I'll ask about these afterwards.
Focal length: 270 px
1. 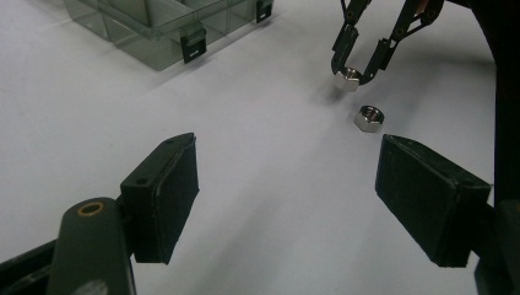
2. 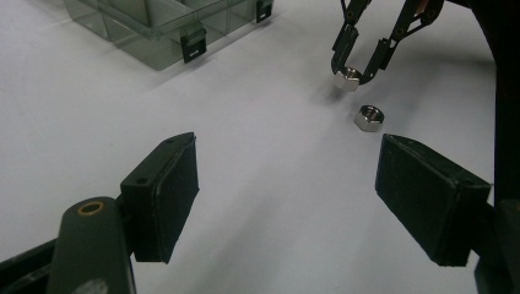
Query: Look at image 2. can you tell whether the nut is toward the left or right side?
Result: right
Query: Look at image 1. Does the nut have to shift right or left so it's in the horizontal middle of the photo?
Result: left
